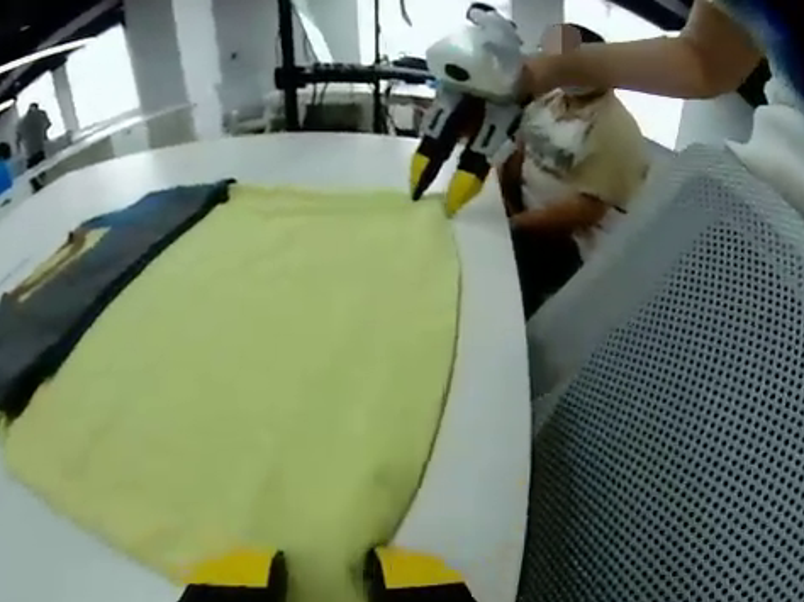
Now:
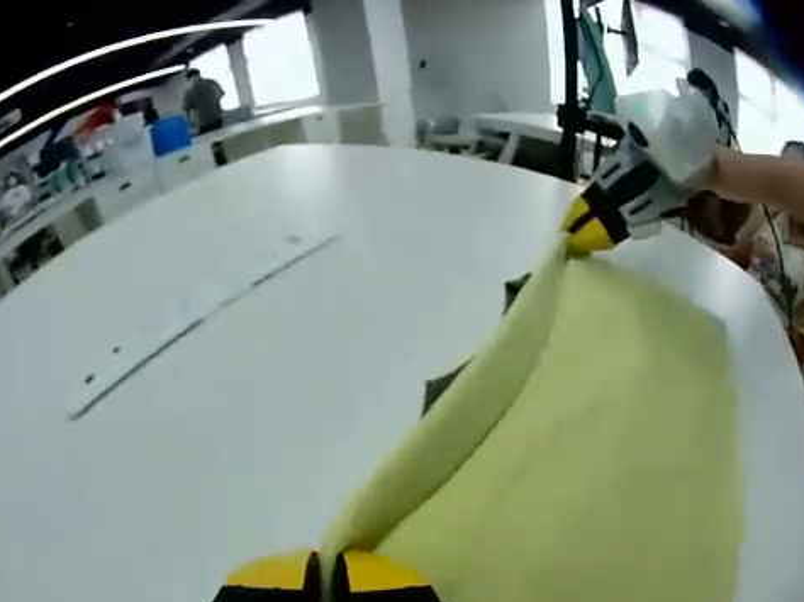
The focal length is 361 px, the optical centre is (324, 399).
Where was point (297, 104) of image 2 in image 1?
[117, 119]
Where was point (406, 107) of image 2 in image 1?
[214, 102]
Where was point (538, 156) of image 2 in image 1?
[332, 120]
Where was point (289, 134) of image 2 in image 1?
[99, 154]
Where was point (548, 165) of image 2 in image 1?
[338, 125]
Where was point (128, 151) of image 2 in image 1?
out of view
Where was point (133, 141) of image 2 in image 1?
out of view
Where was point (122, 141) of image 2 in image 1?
out of view
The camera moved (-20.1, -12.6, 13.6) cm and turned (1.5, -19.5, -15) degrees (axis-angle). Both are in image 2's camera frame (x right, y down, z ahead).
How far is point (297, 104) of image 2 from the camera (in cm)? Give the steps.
Same point in image 1: (117, 119)
Lens distortion: too large to triangulate
Depth ≈ 354.3 cm
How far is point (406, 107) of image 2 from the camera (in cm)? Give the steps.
Same point in image 1: (214, 102)
Lens distortion: too large to triangulate
Depth ≈ 292.0 cm
